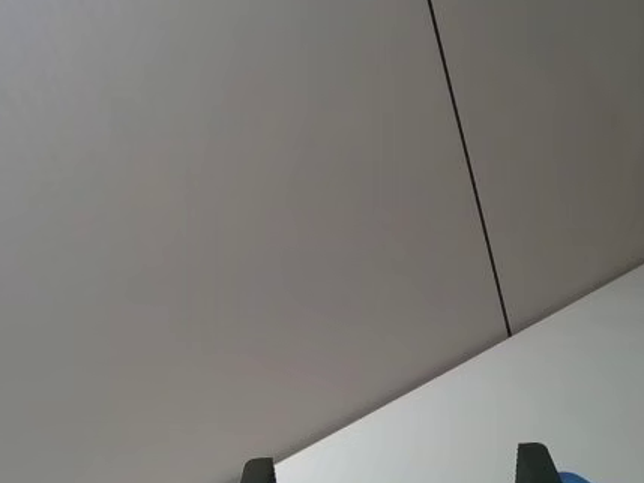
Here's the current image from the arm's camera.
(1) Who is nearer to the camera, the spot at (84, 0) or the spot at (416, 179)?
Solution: the spot at (84, 0)
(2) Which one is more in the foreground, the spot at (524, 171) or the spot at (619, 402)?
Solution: the spot at (619, 402)
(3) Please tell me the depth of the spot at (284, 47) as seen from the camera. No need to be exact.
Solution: 51 cm
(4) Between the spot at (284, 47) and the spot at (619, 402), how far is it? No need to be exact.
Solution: 41 cm
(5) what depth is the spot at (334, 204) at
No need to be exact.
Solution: 53 cm
